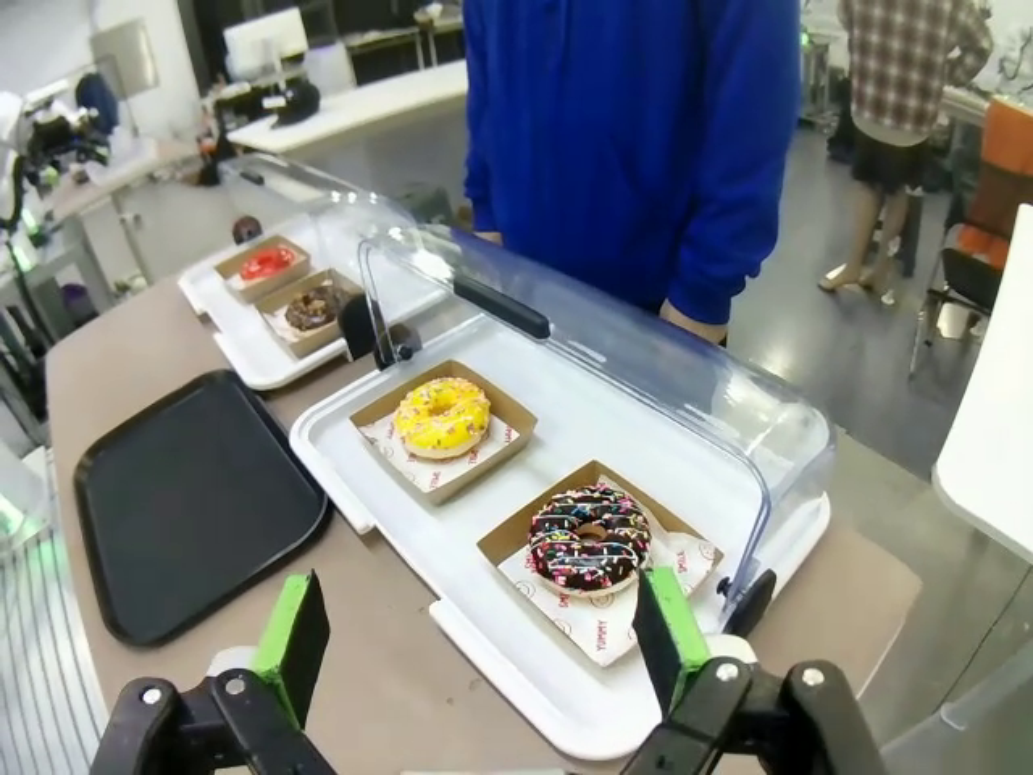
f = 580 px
Q1. What would you say the width of the yellow donut is? I need it in mm.
A1. 92mm

Q2. From the camera, how far is the yellow donut? I need it in mm.
A2. 539mm

